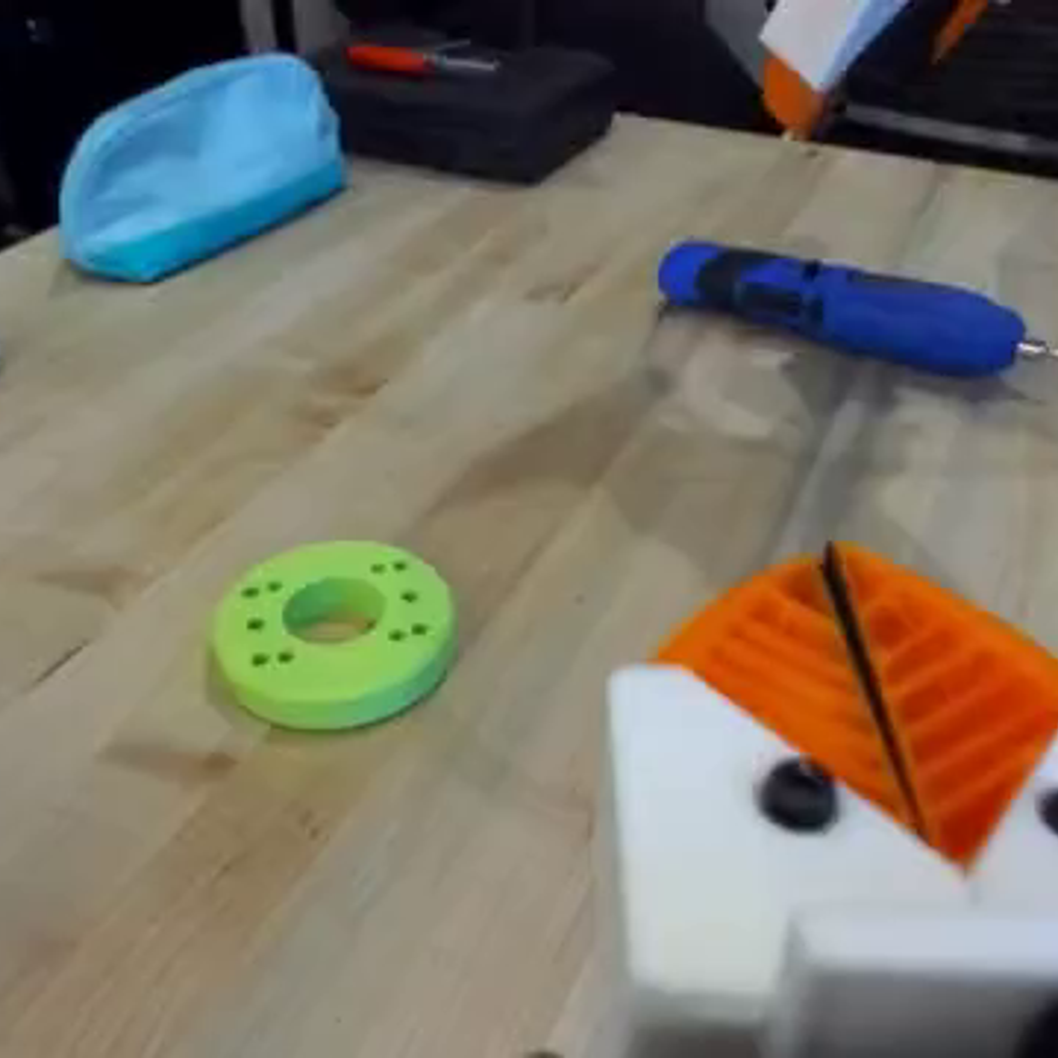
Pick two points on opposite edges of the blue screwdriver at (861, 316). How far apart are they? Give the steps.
Real size ≈ 4.2 cm
Edges: (854, 353), (869, 275)
Apparent size = √((869 - 854)² + (353 - 275)²) = 79 px
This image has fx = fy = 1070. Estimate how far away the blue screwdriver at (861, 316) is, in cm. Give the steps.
Distance from the camera = focal length · real size / apparent size = 1070 · 4.2 / 79 = 56.9 cm
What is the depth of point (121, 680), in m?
0.40
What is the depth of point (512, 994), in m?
0.30
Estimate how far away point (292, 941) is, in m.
0.31
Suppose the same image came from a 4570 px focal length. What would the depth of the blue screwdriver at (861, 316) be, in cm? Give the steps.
Distance from the camera = focal length · real size / apparent size = 4570 · 4.2 / 79 = 243.0 cm
